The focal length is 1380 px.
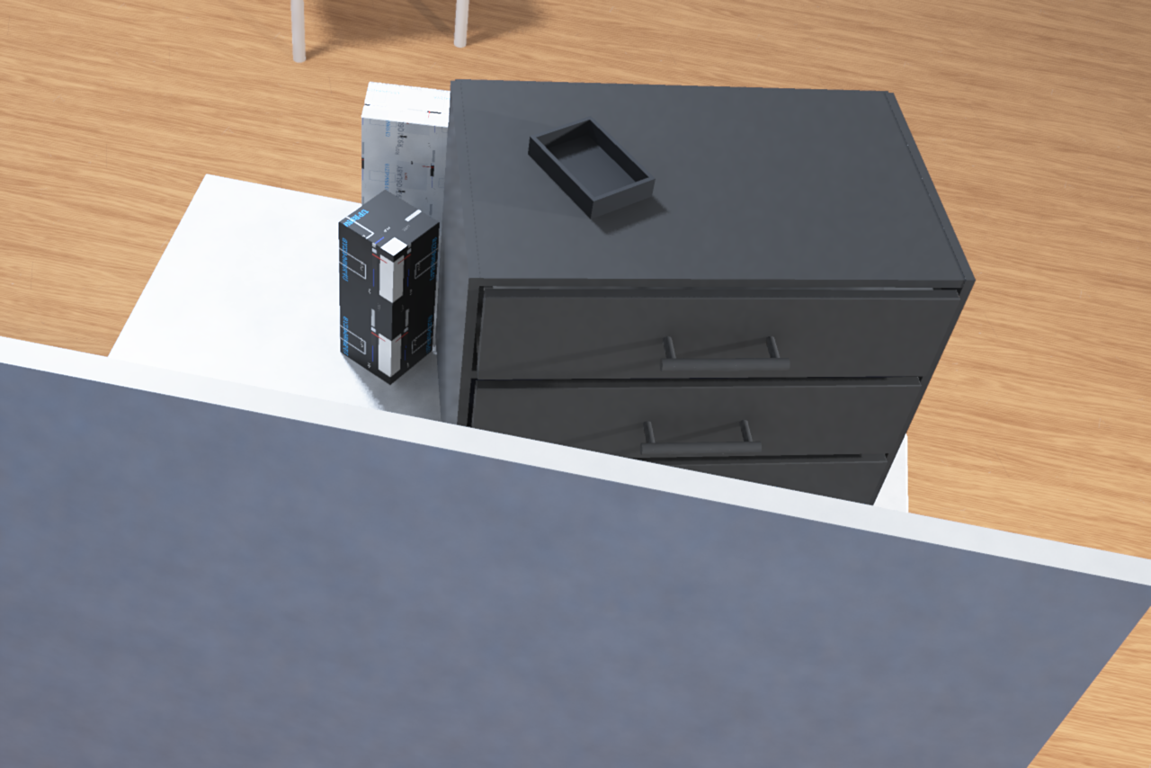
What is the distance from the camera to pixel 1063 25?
3.645 meters

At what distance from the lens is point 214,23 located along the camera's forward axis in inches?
126.46

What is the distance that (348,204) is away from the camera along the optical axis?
1.706 meters

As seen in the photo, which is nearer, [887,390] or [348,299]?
[887,390]

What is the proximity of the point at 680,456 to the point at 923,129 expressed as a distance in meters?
2.161

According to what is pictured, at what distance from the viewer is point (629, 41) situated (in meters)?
3.361

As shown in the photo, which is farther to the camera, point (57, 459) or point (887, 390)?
point (887, 390)

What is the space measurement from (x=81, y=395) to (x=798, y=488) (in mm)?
757

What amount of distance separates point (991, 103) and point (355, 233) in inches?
93.88

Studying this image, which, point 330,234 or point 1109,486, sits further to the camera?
point 1109,486

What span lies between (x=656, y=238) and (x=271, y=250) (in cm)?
61.4

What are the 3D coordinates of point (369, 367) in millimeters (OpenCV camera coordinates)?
(-227, -18, 1520)

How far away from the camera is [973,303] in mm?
2866

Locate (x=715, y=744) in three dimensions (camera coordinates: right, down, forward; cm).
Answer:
(10.7, 27.5, 105.6)

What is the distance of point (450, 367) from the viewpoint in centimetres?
135.3

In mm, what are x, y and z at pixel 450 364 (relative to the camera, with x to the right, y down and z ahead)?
(-123, -19, 1352)

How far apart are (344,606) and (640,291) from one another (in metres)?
0.368

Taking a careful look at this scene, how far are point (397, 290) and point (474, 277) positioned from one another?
295 millimetres

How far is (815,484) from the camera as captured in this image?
1390mm

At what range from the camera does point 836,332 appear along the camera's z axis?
4.013ft

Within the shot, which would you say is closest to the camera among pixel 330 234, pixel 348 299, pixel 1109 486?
pixel 348 299

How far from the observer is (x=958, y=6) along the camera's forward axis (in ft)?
11.966

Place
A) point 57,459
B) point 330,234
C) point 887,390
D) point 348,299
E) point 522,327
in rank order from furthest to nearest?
point 330,234 > point 348,299 > point 887,390 > point 522,327 > point 57,459
